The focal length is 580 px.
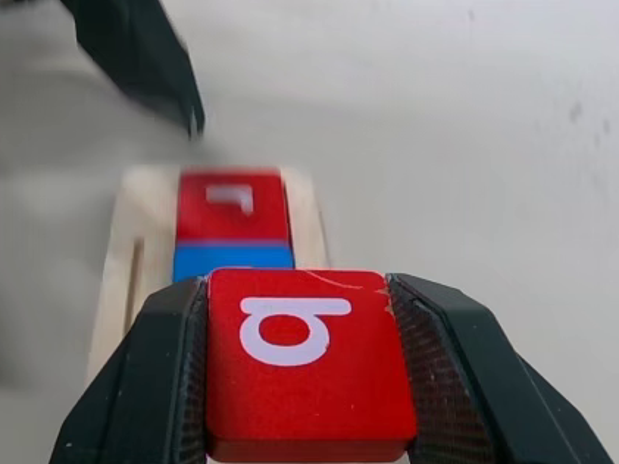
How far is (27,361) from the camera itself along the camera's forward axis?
0.438ft

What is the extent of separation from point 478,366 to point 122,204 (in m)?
0.12

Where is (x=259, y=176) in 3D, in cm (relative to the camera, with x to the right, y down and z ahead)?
(-1.5, -1.6, 17.3)

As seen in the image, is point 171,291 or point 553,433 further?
point 171,291

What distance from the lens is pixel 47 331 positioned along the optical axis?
0.461ft

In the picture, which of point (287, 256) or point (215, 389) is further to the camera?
point (287, 256)

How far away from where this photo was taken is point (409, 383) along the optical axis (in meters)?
0.09

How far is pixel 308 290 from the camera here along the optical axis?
3.84 inches

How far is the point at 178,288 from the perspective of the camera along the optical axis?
0.300ft

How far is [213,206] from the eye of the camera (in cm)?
16.3

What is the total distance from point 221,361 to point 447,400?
1.27 inches

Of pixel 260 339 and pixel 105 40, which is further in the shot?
pixel 105 40

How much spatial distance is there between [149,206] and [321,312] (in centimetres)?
9.1

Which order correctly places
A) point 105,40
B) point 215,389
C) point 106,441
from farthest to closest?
point 105,40, point 215,389, point 106,441

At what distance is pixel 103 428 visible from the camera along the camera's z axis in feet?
0.20

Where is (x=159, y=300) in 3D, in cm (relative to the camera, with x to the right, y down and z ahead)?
(-2.3, 1.0, 8.6)

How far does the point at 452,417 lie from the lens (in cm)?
7.1

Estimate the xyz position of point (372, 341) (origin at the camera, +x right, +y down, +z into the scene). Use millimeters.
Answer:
(10, 17, 92)

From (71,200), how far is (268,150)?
66 mm

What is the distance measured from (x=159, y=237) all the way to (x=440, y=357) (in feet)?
0.34

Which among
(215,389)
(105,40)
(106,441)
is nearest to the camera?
(106,441)

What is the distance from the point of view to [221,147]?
0.19 meters

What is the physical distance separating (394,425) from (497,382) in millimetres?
18
